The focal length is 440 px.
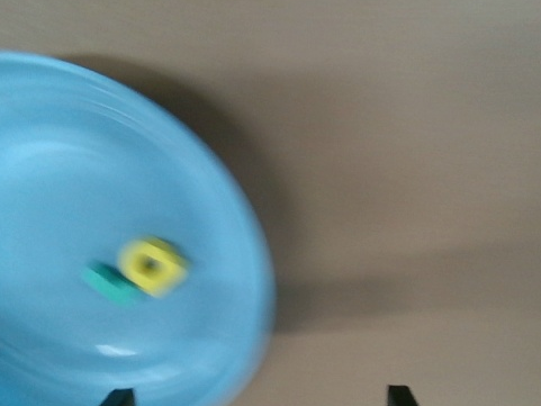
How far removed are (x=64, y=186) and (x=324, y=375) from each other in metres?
0.167

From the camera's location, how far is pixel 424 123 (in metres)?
0.187

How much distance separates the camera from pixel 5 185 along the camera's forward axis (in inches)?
8.41

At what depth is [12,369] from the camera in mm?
246

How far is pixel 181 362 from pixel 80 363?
61 millimetres

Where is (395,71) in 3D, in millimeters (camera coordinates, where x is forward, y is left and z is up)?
(181, -52, 54)

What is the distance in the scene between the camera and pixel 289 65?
186 millimetres

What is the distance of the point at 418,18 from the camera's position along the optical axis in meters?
0.174

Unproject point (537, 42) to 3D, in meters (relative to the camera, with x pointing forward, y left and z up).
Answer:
(0.171, -0.106, 0.064)

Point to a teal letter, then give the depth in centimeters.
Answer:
(109,283), 22.2 centimeters

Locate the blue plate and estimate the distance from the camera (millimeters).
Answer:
(19, 185), 213 millimeters

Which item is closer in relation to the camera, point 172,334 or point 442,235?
point 442,235

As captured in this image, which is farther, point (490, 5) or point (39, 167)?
point (39, 167)

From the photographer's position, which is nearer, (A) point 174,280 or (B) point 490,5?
(B) point 490,5

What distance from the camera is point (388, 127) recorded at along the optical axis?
7.45 inches

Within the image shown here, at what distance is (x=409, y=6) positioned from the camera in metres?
0.173

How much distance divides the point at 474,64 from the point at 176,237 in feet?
0.498

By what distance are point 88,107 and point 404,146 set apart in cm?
13.8

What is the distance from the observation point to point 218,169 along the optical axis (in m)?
0.185
